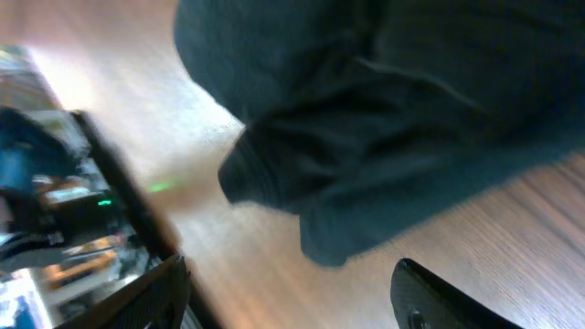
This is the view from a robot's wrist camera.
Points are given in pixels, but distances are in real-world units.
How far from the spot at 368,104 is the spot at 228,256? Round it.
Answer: 9 in
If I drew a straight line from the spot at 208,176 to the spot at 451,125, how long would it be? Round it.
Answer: 9 in
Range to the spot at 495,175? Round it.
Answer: 6 in
